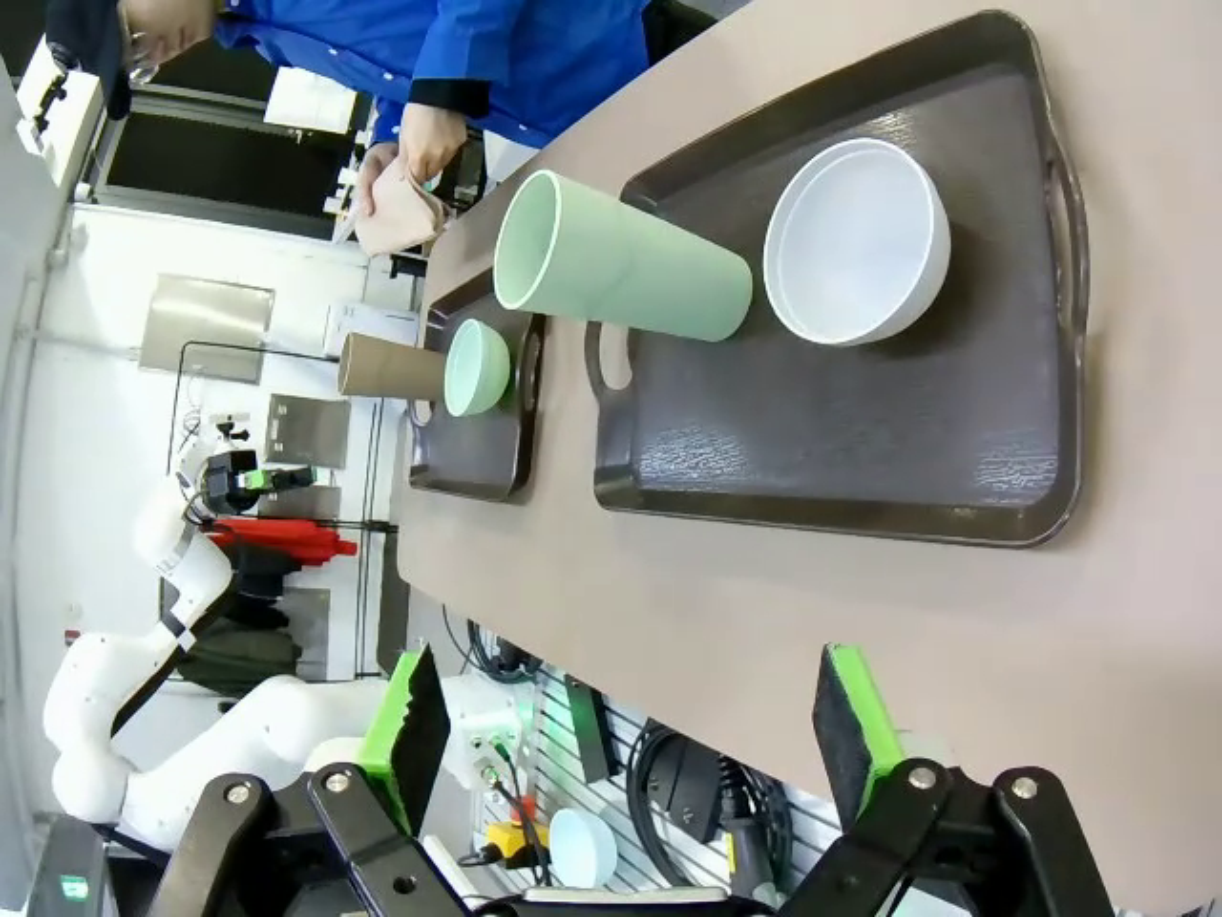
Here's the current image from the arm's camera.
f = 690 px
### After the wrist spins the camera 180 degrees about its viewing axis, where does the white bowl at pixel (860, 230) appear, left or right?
left

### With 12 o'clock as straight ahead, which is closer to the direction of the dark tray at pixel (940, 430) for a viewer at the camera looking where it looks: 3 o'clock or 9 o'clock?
3 o'clock

